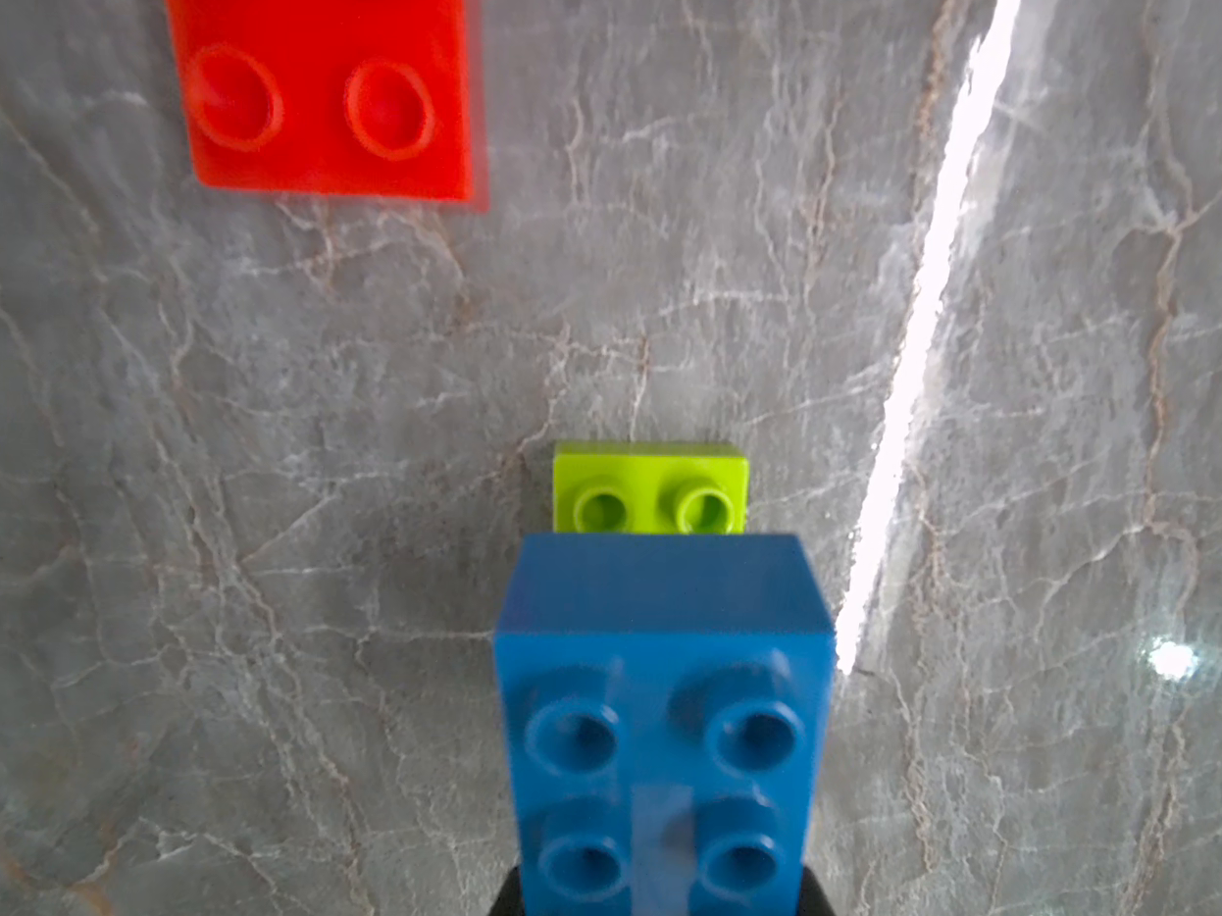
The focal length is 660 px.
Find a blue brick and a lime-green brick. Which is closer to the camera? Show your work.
Blue brick: pixel (736, 656), depth: about 6.3 cm
Lime-green brick: pixel (625, 484), depth: about 10.3 cm
Depths: 6.3 < 10.3
Answer: blue brick
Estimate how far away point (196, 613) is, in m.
0.11
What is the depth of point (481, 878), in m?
0.13
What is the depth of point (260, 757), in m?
0.12
